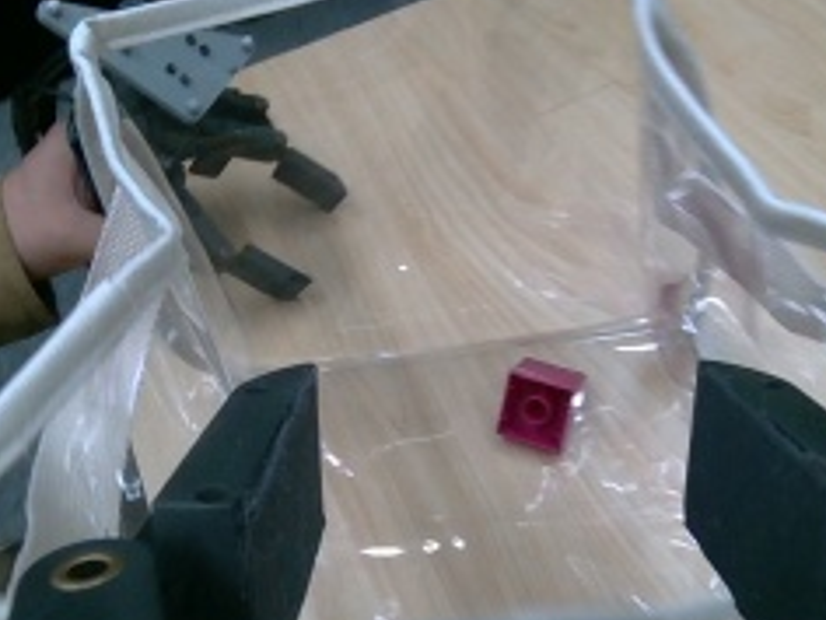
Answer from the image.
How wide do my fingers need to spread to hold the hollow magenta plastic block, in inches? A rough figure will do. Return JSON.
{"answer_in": 1}
